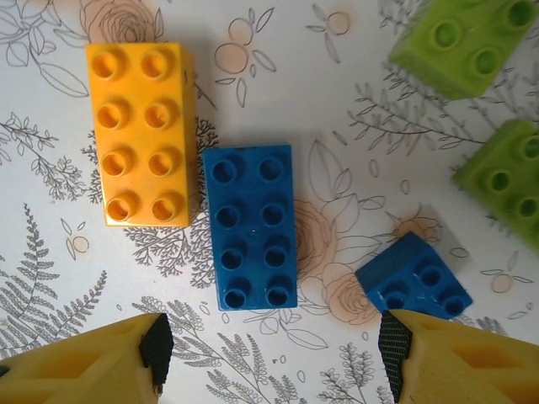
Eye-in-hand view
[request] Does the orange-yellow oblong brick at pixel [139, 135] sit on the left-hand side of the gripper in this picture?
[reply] yes
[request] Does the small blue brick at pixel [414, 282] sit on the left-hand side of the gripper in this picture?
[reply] no
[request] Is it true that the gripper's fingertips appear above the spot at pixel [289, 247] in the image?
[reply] no
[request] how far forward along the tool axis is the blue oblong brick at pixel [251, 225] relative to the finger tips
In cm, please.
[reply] 3.6 cm
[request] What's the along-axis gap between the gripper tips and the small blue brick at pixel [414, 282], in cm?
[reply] 3.1 cm
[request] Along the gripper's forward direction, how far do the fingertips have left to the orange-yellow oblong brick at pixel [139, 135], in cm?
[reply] 4.3 cm
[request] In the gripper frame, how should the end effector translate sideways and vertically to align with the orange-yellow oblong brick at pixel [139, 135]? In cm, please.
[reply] 4.6 cm left and 4.5 cm up
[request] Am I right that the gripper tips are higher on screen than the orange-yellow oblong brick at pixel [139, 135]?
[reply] no
